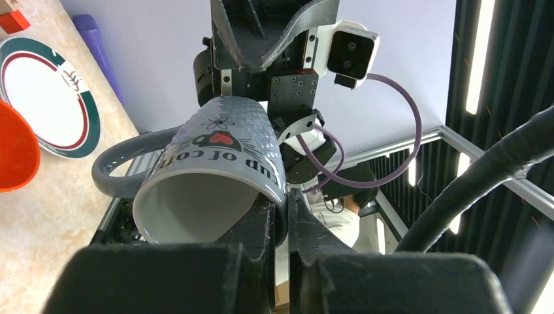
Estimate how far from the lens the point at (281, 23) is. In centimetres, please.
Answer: 20.1 cm
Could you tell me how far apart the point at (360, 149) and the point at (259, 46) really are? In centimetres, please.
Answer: 87.2 cm
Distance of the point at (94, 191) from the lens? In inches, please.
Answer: 20.4 in
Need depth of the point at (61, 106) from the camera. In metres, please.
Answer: 0.487 m
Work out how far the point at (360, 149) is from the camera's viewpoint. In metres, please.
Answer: 0.994 m
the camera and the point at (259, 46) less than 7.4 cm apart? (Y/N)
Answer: N
